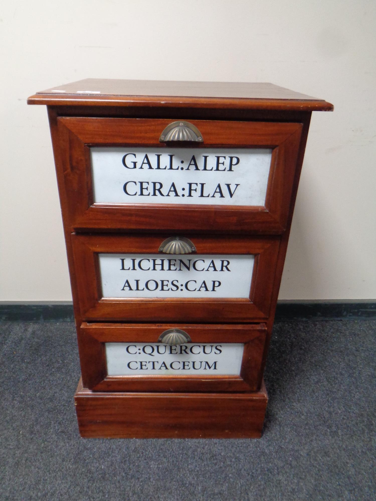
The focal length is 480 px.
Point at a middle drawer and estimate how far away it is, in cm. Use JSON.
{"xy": [174, 278], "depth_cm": 100.1}
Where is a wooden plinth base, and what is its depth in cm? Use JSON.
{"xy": [169, 415], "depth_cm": 114.8}
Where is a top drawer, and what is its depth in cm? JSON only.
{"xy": [177, 173], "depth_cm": 89.2}
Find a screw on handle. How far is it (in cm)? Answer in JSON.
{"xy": [181, 132], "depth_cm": 83.9}
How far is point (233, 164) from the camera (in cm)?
89.1
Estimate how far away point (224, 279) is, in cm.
100.4
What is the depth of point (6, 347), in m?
1.464
